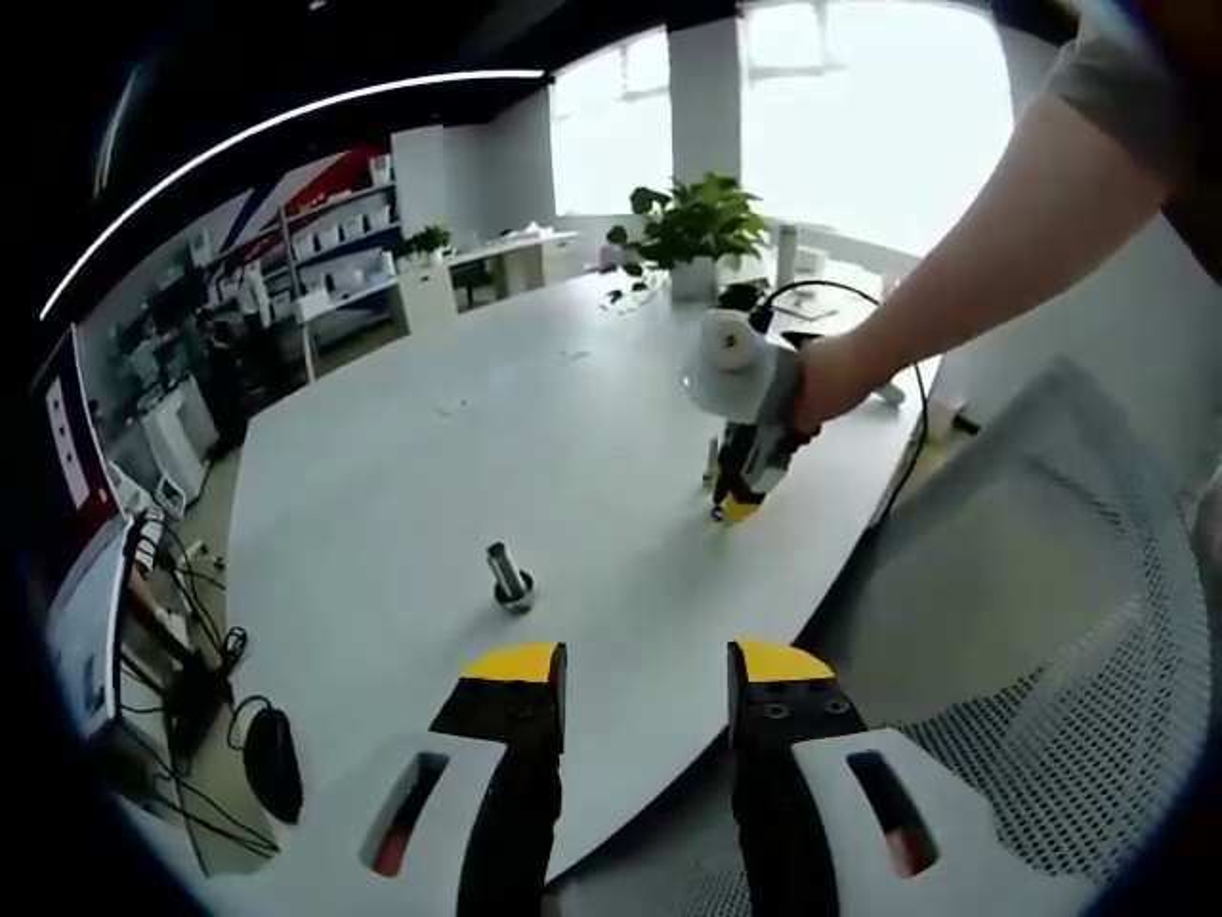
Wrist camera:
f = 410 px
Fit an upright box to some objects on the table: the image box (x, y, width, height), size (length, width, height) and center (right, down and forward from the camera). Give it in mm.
metal bolt: [487, 543, 48, 68], [32, 21, 67], [-83, 102, 313] mm

